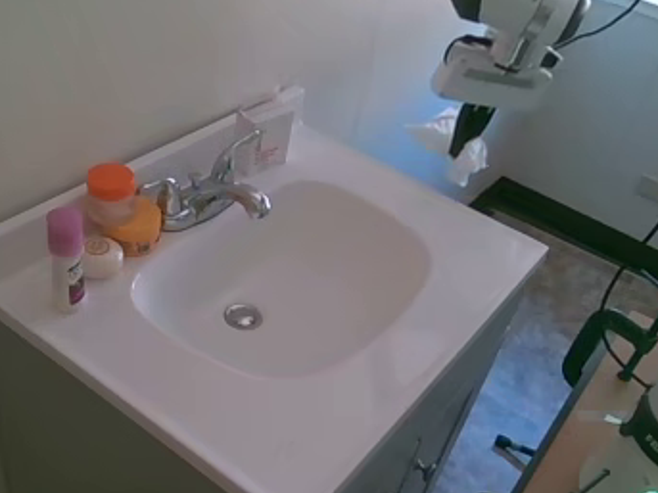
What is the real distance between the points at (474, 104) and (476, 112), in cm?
1.6
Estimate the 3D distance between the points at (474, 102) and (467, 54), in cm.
9.2
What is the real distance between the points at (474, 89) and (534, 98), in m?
0.12
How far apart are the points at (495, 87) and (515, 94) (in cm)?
4.2
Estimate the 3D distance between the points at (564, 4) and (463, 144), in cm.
29.0
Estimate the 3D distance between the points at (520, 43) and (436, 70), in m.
0.12
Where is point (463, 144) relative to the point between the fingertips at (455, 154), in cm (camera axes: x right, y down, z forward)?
0.7, -1.1, -2.3
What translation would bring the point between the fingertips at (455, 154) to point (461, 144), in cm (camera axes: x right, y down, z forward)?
0.3, -1.0, -2.4
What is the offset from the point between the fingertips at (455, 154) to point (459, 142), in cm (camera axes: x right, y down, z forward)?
-0.1, -1.3, -2.8
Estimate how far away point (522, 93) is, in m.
1.18
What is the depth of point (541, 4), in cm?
97.5
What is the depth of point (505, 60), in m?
1.11
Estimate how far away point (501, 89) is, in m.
1.16
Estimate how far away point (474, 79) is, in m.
1.14
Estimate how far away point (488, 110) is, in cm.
119.2
